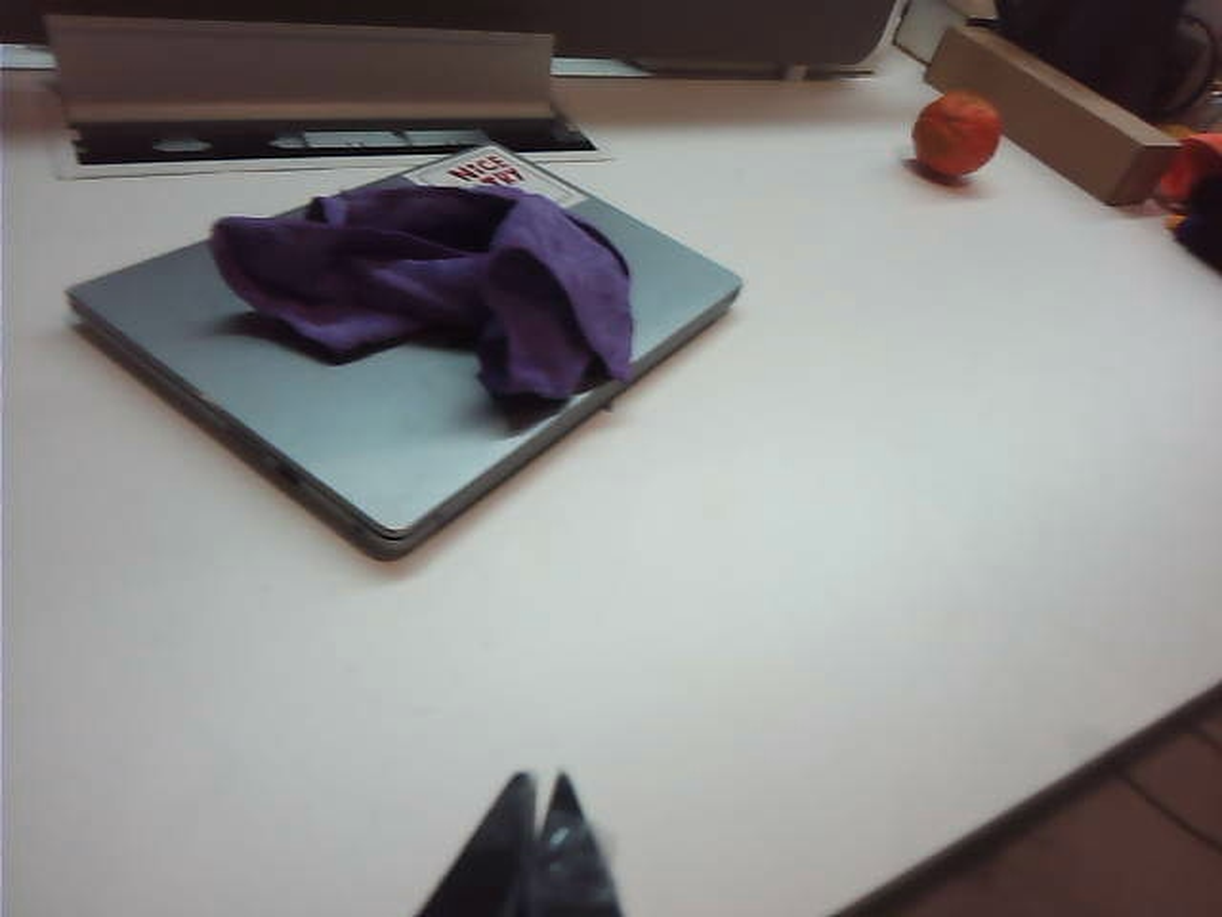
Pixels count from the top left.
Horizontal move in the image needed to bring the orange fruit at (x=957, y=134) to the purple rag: left.
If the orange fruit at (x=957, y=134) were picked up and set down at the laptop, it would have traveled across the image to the left.
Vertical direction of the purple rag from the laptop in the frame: up
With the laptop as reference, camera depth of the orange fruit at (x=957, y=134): farther.
